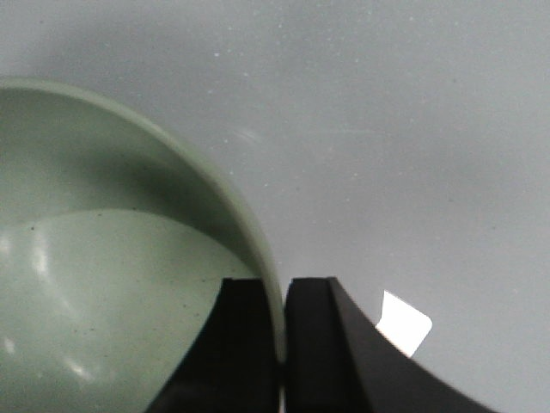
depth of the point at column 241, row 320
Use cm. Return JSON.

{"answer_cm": 9}

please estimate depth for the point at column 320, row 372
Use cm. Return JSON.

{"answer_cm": 8}

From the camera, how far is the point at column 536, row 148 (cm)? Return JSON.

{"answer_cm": 16}

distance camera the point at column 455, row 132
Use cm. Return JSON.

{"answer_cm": 16}

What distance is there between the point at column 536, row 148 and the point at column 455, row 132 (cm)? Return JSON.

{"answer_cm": 3}

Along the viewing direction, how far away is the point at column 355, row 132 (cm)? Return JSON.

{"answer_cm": 16}

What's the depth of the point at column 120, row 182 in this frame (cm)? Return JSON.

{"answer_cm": 15}

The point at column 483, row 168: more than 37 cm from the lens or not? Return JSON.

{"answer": false}

